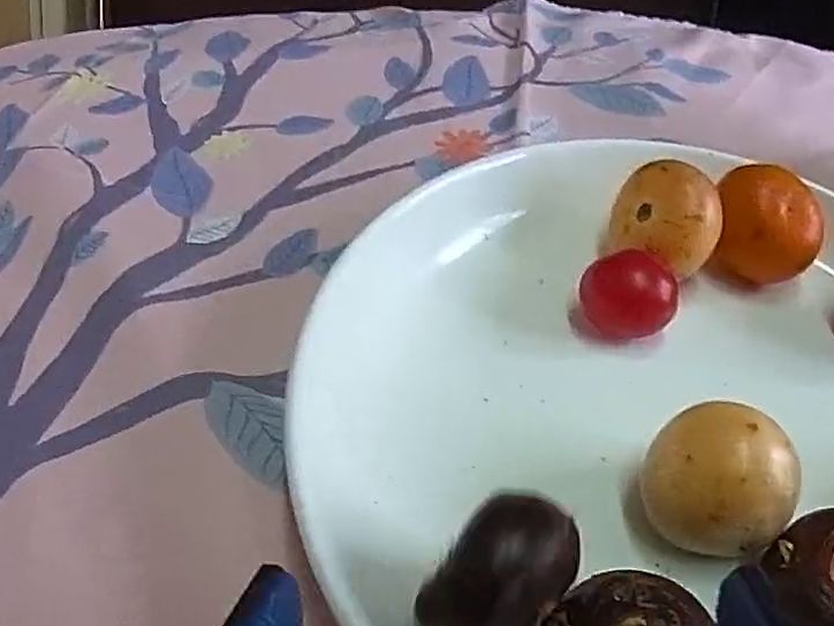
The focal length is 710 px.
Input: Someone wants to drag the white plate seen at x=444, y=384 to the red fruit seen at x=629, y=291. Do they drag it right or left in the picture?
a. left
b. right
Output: b
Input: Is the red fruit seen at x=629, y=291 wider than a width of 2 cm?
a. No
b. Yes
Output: b
